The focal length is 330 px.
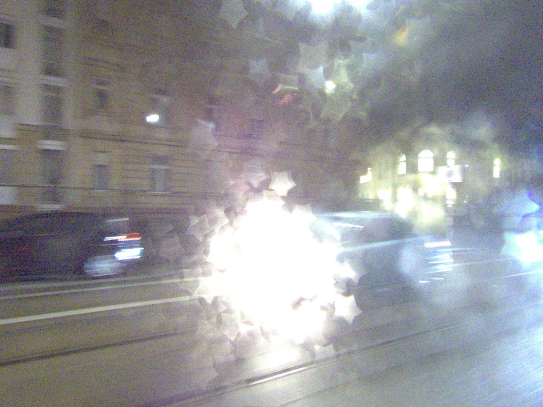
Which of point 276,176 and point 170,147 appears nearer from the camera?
point 170,147

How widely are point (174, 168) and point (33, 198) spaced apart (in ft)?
22.5

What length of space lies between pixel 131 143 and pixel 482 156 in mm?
35870

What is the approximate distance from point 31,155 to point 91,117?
128 inches

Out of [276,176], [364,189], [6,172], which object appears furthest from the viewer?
[364,189]

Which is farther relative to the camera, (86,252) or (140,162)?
(140,162)

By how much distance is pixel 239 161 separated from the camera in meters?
21.0

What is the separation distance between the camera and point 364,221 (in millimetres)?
5691

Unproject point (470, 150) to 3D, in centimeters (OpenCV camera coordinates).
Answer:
(2051, -531, 3568)

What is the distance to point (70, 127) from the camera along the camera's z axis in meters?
16.0

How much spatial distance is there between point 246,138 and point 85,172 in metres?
9.35

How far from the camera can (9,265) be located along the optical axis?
6296 millimetres

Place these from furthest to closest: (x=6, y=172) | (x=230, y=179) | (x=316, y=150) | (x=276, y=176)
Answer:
(x=316, y=150) > (x=276, y=176) > (x=230, y=179) > (x=6, y=172)

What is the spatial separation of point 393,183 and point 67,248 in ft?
115

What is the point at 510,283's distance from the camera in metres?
7.02

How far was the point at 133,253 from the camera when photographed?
26.1ft

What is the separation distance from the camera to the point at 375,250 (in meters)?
5.56

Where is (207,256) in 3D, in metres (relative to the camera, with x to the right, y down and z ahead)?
(-1.73, 1.37, 8.89)

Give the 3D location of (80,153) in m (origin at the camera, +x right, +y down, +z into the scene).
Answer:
(-9.54, -2.38, 16.24)

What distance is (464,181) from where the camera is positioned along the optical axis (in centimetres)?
3510

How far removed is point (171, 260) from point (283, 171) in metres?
15.2

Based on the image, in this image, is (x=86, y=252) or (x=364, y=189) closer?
(x=86, y=252)

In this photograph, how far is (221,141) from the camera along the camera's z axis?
2023 cm
